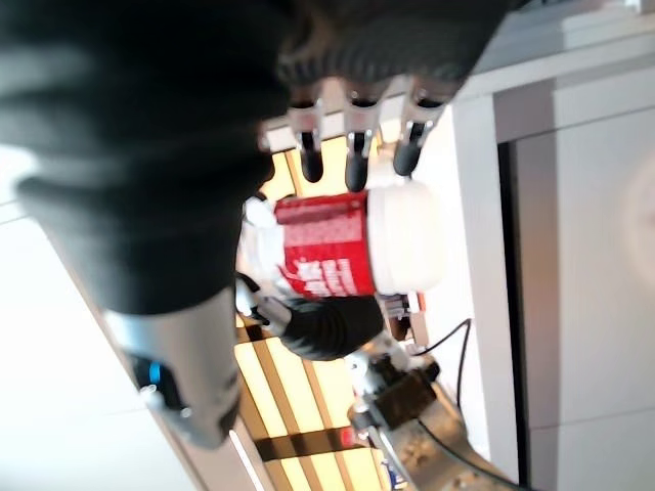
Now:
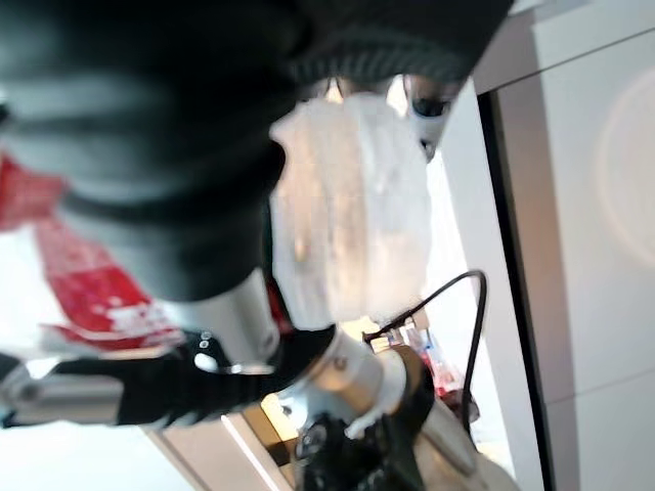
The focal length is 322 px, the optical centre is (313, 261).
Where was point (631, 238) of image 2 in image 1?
[624, 285]
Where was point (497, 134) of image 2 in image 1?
[512, 178]
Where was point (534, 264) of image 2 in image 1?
[533, 296]
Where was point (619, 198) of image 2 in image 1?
[616, 247]
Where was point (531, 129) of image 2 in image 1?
[543, 177]
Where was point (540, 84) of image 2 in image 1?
[555, 140]
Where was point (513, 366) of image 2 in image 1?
[503, 387]
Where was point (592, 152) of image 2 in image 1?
[594, 204]
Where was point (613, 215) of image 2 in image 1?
[609, 261]
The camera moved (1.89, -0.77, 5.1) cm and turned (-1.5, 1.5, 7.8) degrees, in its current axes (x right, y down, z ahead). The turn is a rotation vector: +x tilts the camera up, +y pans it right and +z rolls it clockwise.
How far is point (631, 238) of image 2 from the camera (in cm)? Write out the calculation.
Match in image 1: (624, 285)
Lens distortion: small
Without the rotation = (624, 285) rotated by (1.5, -1.5, -7.8) degrees = (608, 235)
Shift in x = 608 - 631 = -23 px
Pixels from centre = 608 - 313 = 295 px
Depth = (focal length · move right - pixels from centre · move ahead) / shift = (322 · 1.89 - 295 · 5.1) / (-23) = (608.58 - 1504.5) / (-23) = -895.92 / (-23) = 39.0 cm
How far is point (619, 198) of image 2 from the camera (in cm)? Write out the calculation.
Match in image 1: (616, 247)
Lens distortion: small
Without the rotation = (616, 247) rotated by (1.5, -1.5, -7.8) degrees = (596, 199)
Shift in x = 596 - 619 = -23 px
Pixels from centre = 596 - 313 = 283 px
Depth = (focal length · move right - pixels from centre · move ahead) / shift = (322 · 1.89 - 283 · 5.1) / (-23) = (608.58 - 1443.3) / (-23) = -834.72 / (-23) = 36.3 cm
